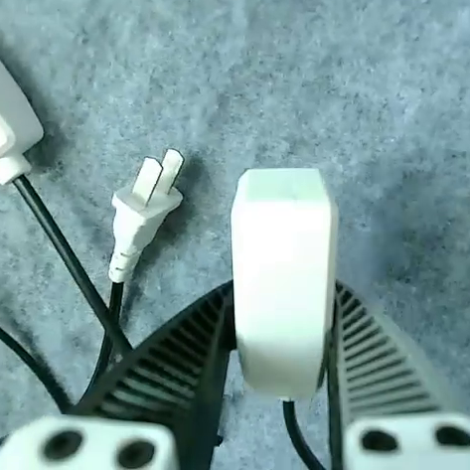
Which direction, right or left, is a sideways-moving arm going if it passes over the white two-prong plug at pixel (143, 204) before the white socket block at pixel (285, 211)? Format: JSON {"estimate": "right"}
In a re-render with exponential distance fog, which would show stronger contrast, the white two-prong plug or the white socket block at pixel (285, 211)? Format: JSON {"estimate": "the white socket block"}
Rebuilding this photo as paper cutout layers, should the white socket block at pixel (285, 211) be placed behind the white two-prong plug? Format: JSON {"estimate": "no"}
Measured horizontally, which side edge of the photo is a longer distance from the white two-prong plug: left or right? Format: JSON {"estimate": "right"}
